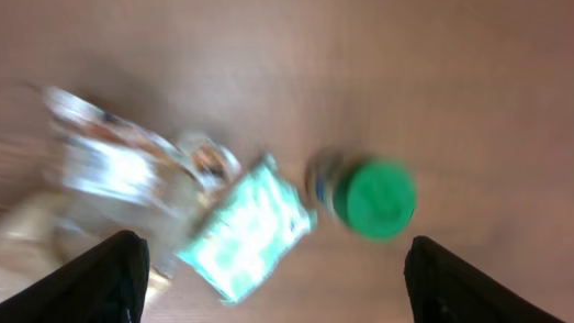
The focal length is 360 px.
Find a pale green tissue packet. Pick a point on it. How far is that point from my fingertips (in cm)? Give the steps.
Where the fingertips would meet: at (270, 252), depth: about 9.5 cm
Pale green tissue packet: at (259, 222), depth: about 32.3 cm
Ahead = object depth - fingertip depth = 32.3 - 9.5 = 22.8 cm
Right of the fingertips: about -1.3 cm
Down from the fingertips: about 5.3 cm
Total distance = sqrt(ahead^2 + right^2 + down^2) = sqrt(22.8^2 + (-1.3)^2 + 5.3^2) = 23.4 cm
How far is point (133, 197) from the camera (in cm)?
26.6
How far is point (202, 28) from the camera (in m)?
0.32
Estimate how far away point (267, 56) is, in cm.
34.3
